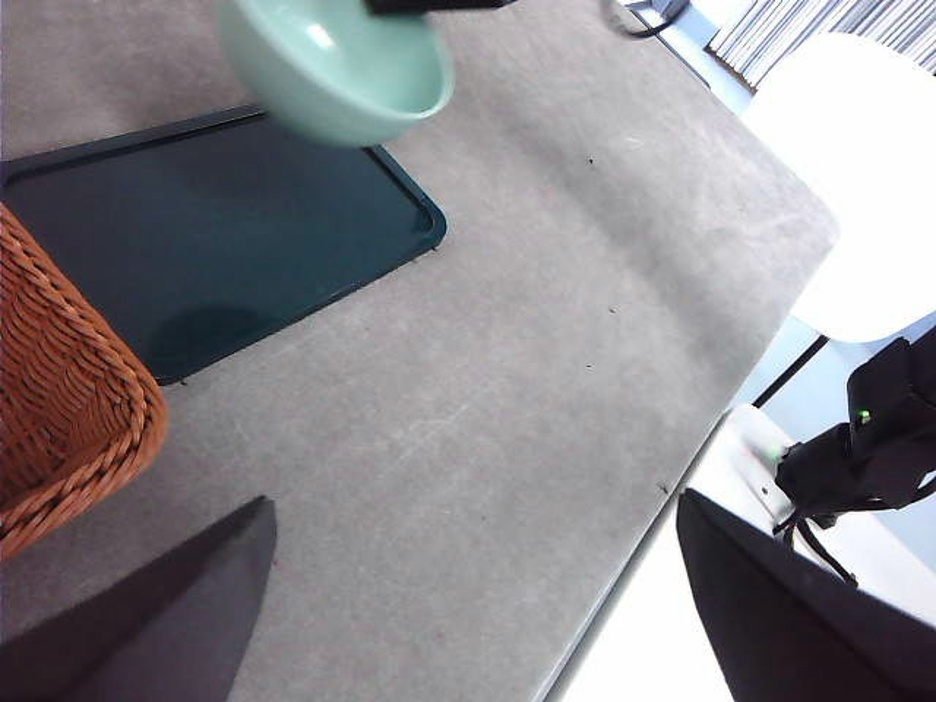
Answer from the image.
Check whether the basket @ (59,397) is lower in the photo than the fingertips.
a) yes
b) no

b) no

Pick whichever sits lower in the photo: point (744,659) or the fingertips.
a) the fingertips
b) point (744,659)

b) point (744,659)

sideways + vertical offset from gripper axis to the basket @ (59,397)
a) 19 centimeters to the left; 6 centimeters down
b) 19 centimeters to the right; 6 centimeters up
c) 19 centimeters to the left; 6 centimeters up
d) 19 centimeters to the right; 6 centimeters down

a) 19 centimeters to the left; 6 centimeters down

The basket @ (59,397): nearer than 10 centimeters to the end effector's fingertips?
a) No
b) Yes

a) No

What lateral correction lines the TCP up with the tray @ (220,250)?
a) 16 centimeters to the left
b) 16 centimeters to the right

a) 16 centimeters to the left

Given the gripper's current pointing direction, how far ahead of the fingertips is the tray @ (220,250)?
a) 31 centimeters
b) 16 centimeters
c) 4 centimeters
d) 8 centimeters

a) 31 centimeters

